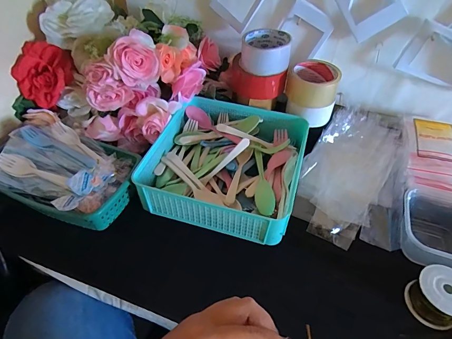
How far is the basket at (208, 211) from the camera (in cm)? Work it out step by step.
Endpoints: (137, 166), (292, 209)
Real size ≈ 28.8 cm
Size in pixels = √((292 − 137)² + (209 − 166)²) = 161 px
Focal length ≈ 320 px
Depth = focal length × real size ÷ size in pixels = 320 × 28.8 ÷ 161 = 57.2 cm
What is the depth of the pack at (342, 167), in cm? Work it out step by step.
Endpoints: (382, 115), (335, 226)
Real size ≈ 22.0 cm
Size in pixels = √((382 − 335)² + (226 − 115)²) = 121 px
Depth = focal length × real size ÷ size in pixels = 320 × 22.0 ÷ 121 = 58.2 cm
